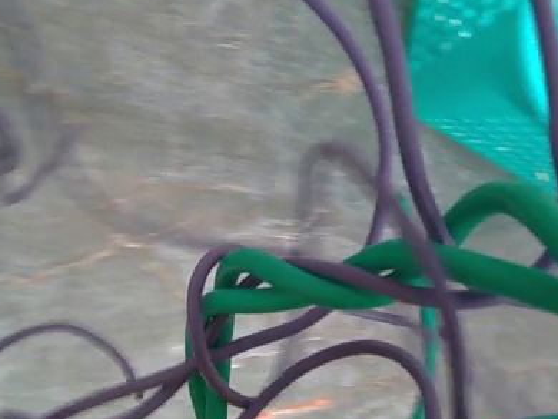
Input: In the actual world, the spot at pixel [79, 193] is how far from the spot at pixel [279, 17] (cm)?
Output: Around 13.4 centimetres.
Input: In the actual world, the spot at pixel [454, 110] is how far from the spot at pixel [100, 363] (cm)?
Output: Around 20.9 centimetres.
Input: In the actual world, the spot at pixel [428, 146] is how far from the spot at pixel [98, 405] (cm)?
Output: Around 23.1 centimetres.
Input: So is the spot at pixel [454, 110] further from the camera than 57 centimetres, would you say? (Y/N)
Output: N
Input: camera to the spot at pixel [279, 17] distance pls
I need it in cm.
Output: The camera is 28.4 centimetres from the spot at pixel [279, 17].
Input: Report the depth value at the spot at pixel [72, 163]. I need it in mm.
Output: About 221 millimetres.
